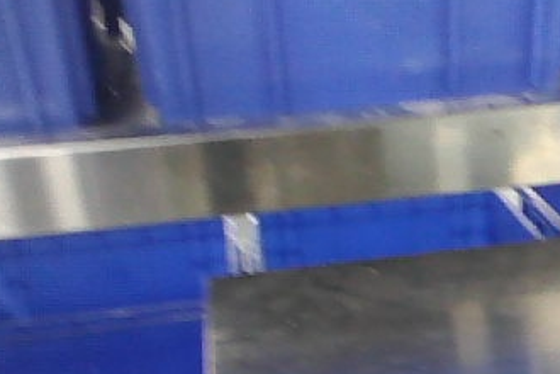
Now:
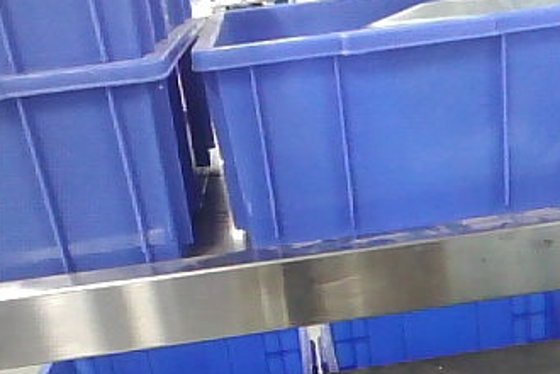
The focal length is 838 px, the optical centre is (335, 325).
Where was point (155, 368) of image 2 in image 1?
[69, 271]
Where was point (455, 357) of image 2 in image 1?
[391, 260]
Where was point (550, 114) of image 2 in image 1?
out of view
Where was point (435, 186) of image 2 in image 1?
[375, 66]
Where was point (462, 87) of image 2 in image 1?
out of view
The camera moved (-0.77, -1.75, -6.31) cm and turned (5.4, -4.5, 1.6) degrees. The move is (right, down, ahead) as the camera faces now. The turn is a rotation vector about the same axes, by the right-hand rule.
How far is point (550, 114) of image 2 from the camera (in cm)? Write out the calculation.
Same point in image 1: out of view, so can't triangulate
Depth ≈ 68.6 cm
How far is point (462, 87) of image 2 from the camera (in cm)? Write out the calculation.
Same point in image 1: out of view, so can't triangulate
Depth ≈ 67.1 cm
